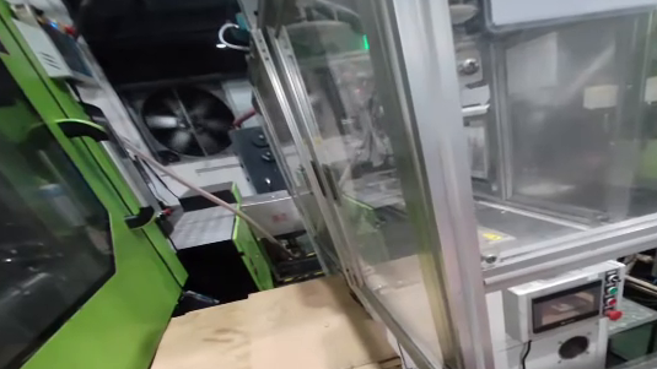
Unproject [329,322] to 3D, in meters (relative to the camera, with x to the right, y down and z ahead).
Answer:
(-0.004, 0.417, 0.837)

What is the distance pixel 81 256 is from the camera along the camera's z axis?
4.393 ft

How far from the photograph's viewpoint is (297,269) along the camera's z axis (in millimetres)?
3484

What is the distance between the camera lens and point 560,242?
0.956 ft

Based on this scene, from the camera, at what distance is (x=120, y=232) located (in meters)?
1.14

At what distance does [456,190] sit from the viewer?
26.0cm

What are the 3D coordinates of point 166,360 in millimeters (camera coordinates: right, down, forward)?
(-375, 525, 836)

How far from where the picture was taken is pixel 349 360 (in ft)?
2.16

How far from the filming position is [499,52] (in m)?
1.23

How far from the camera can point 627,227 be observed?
0.30 meters

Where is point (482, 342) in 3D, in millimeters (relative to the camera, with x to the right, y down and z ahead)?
(132, 176, 288)

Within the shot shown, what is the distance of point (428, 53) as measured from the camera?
245mm
